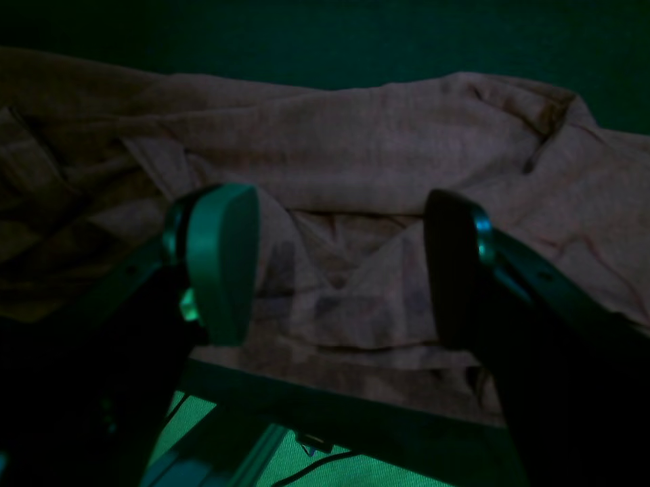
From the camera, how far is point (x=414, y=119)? Roughly 7.8 inches
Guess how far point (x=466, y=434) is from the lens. Roughly 7.9 inches
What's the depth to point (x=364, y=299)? Roughly 7.7 inches
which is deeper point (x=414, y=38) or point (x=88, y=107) Point (x=88, y=107)
